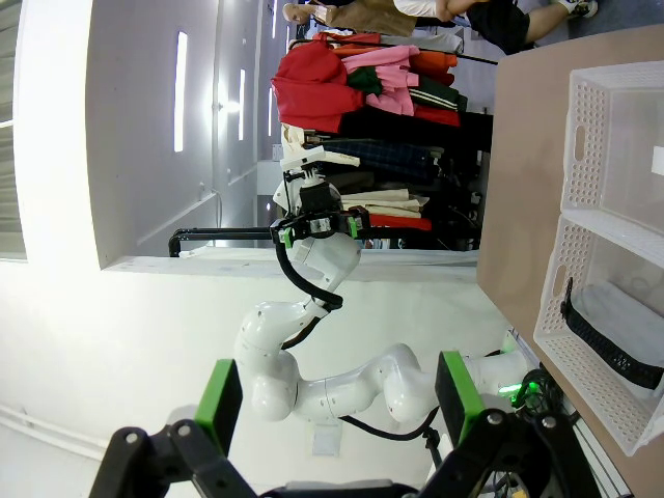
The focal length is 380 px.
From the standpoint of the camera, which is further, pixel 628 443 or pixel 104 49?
pixel 104 49

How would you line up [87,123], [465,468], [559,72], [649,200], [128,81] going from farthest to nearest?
1. [128,81]
2. [87,123]
3. [559,72]
4. [649,200]
5. [465,468]

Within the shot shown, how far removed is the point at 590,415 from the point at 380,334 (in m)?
1.590

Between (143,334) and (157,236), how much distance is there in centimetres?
89.5

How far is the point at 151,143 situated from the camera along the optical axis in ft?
8.053

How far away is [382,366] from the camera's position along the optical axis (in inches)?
35.96

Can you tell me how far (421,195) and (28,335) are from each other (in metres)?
2.895

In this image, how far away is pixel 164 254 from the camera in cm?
281.5

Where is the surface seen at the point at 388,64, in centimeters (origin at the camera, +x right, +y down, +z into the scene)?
(25.3, -88.4, 157.8)

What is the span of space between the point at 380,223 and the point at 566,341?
59.96 inches

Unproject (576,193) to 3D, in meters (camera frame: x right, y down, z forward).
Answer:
(0.357, -0.092, 0.470)

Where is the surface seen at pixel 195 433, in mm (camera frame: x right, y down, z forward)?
(-38, 48, 90)

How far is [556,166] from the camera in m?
0.590

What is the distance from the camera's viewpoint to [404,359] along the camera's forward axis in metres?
0.918

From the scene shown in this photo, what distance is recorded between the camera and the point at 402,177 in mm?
1919

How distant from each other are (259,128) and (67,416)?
4660mm

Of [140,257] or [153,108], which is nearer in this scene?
[140,257]

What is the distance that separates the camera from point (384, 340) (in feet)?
6.703

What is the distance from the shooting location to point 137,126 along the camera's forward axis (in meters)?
2.213

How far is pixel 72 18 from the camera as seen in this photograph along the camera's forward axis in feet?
4.628

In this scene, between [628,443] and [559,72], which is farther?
[559,72]

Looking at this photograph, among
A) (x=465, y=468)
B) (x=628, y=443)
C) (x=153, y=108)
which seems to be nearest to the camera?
(x=465, y=468)

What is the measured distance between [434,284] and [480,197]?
4.608 feet
